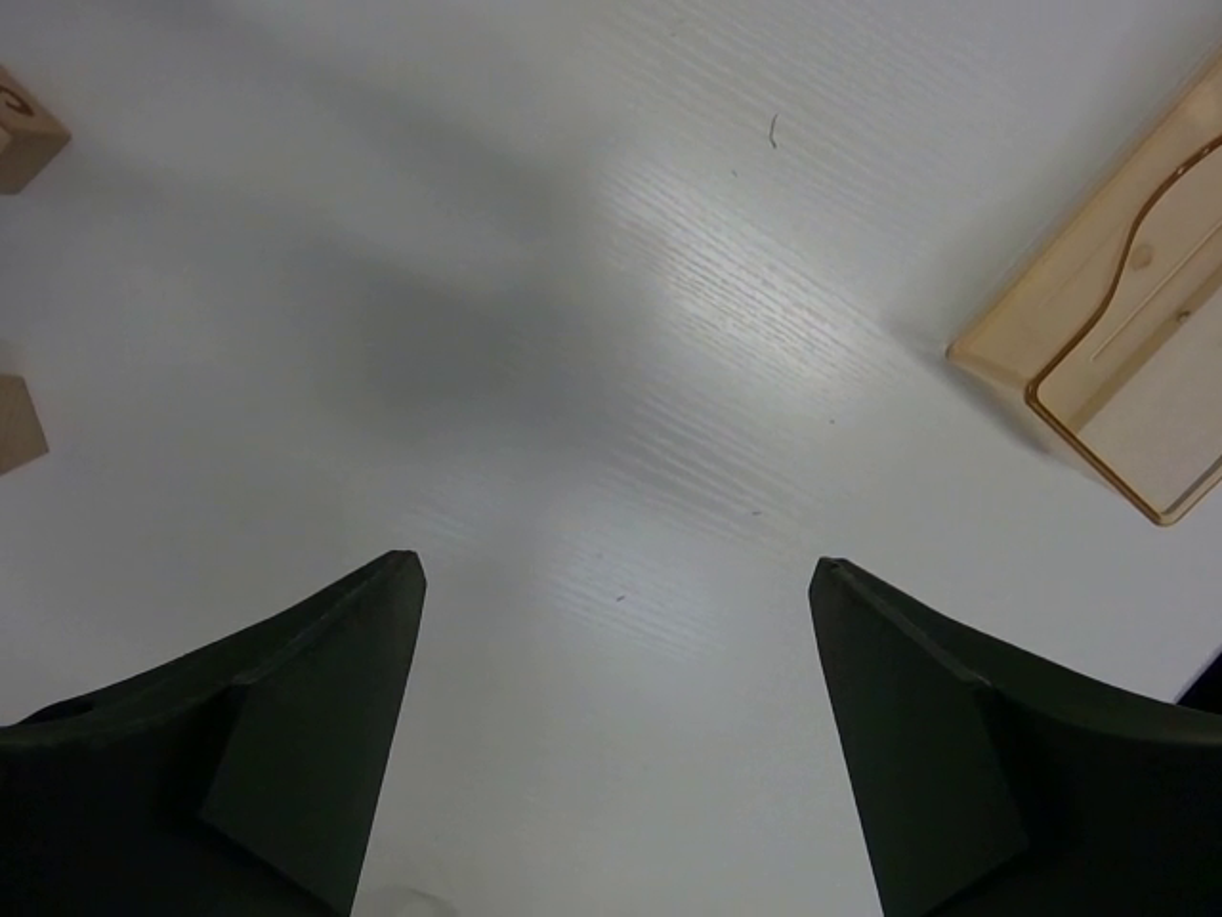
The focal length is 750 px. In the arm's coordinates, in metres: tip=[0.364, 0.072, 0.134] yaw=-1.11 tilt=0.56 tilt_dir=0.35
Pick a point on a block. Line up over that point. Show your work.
Block: pixel (23, 440)
Where the gripper would land: (587, 410)
Gap right in the image ≈ -0.205 m
Gap up in the image ≈ -0.004 m
Image right, in the arm's axes = (cos(yaw), sin(yaw)) = (cos(-1.11), sin(-1.11)) = (0.445, -0.896)
Image up, in the arm's axes = (-sin(yaw), cos(yaw)) = (0.896, 0.445)
Move = gap right * image right + gap up * image up = -0.205 * (0.445, -0.896) + (-0.004) * (0.896, 0.445) = (-0.095, 0.182) m
Goal = tip + move = (0.364, 0.072) + (-0.095, 0.182) = (0.269, 0.254) m
Distance to move = sqrt((-0.095)^2 + 0.182^2) = 0.205 m
Lined up to begin with (within 0.02 m)? 0.205 >= 0.02, so no
